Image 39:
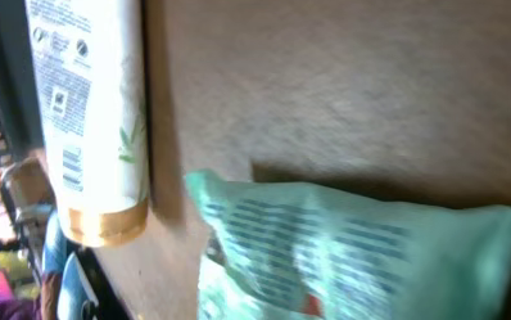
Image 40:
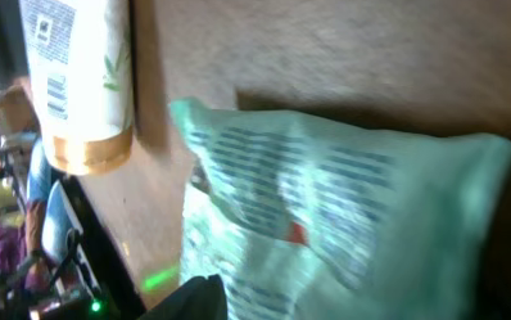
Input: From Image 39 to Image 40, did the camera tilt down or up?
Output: down
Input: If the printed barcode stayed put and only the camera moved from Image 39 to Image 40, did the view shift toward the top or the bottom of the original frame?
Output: the bottom
